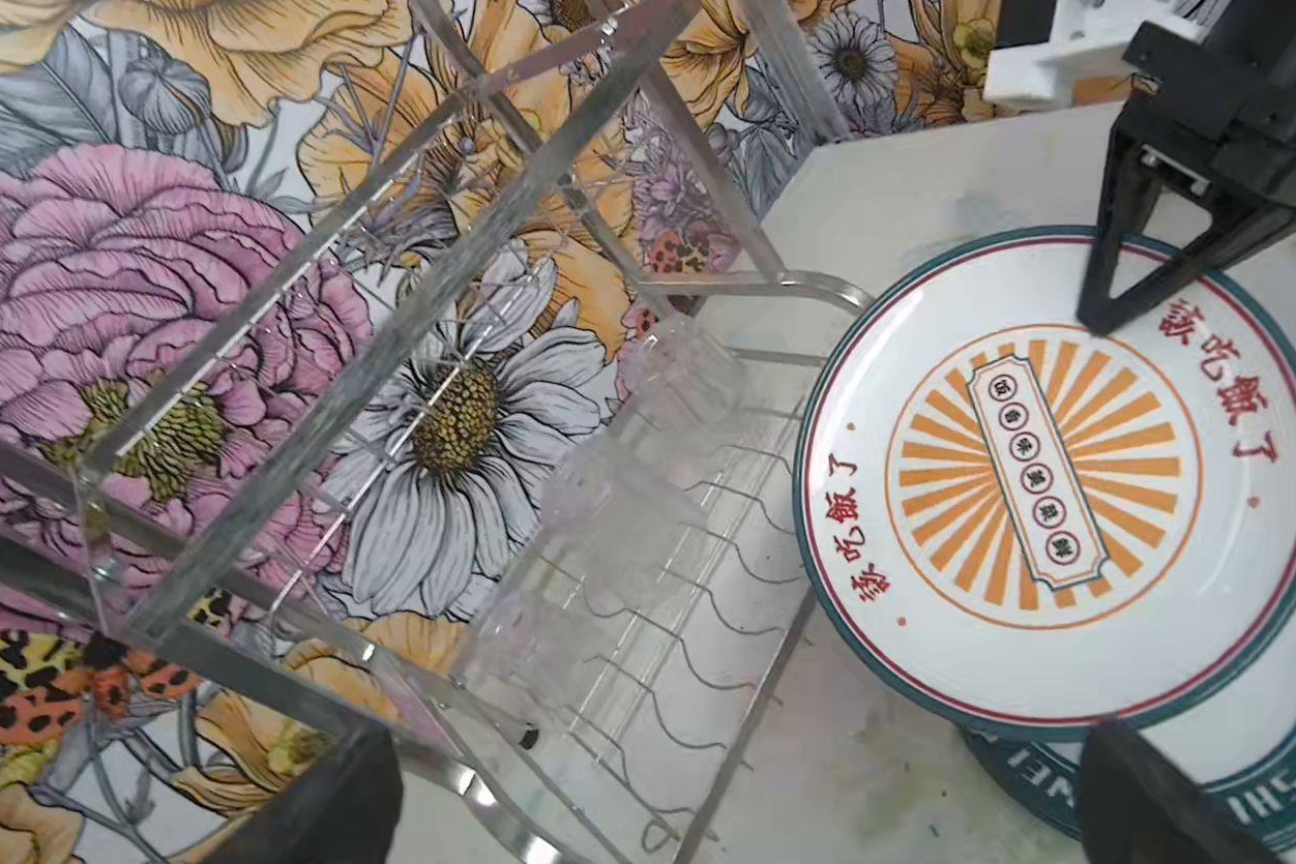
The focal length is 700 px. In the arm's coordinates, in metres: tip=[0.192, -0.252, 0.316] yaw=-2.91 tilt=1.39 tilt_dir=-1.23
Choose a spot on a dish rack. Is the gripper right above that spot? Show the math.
Dish rack: at (645, 758)
Where the gripper would land: below the image
Gap right in the image ≈ -0.248 m
Gap up in the image ≈ 0.171 m
Image right, in the arm's axes = (cos(yaw), sin(yaw)) = (cos(-2.91), sin(-2.91)) = (-0.973, -0.230)
Image up, in the arm's axes = (-sin(yaw), cos(yaw)) = (0.230, -0.973)
Move = gap right · image right + gap up · image up = -0.248 · (-0.973, -0.230) + 0.171 · (0.230, -0.973) = (0.281, -0.109) m
New position = tip + move = (0.192, -0.252) + (0.281, -0.109) = (0.473, -0.361) m
Distance to move = √(0.281² + (-0.109)²) = 0.301 m
Lined up (within 0.02 m)? 0.301 ≥ 0.02, so no
